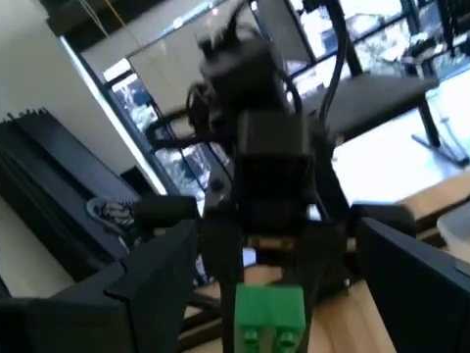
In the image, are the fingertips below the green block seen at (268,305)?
No.
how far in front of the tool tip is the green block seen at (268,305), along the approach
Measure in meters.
~0.018 m.
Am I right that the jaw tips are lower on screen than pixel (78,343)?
No.
